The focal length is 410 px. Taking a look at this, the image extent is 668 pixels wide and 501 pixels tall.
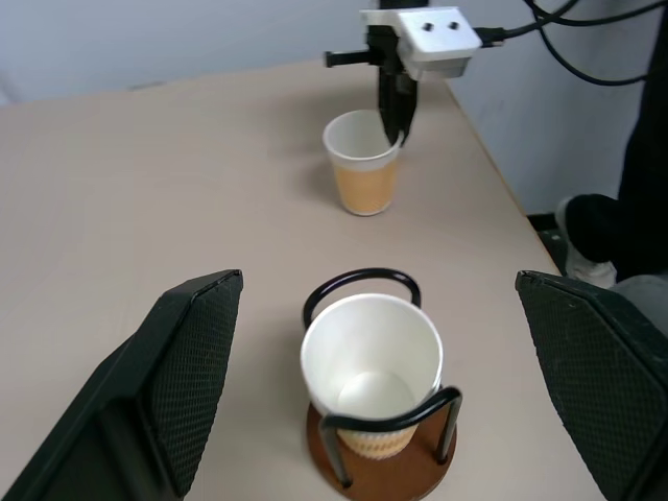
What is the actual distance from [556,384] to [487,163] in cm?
40.7

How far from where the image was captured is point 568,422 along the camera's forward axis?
0.264ft

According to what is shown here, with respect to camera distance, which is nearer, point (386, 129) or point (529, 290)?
point (529, 290)

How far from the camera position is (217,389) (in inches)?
3.32

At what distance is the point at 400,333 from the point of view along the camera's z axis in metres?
0.25

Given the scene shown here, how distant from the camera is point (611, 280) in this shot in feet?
3.02

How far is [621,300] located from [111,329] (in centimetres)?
39.0

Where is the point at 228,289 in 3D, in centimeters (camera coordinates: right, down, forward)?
(-2.4, 0.8, 9.4)

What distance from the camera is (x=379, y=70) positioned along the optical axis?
0.35 meters

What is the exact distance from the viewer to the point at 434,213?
0.41 meters

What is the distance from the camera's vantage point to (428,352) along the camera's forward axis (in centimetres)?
22.8

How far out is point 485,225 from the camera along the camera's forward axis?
0.40 m

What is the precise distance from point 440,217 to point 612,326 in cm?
34.9

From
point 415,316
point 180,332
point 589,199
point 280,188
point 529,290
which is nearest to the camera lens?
point 180,332

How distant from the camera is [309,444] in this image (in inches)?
10.80

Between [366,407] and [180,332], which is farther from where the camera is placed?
[366,407]

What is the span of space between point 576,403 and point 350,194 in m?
0.34

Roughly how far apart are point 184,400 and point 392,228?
351 millimetres

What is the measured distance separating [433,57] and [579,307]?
9.54 inches

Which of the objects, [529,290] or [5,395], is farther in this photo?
[5,395]

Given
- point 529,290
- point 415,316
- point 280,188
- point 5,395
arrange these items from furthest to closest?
point 280,188, point 5,395, point 415,316, point 529,290

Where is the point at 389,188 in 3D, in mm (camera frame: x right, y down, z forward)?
(55, -63, 398)

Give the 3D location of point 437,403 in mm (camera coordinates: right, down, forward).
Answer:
(46, 67, 181)
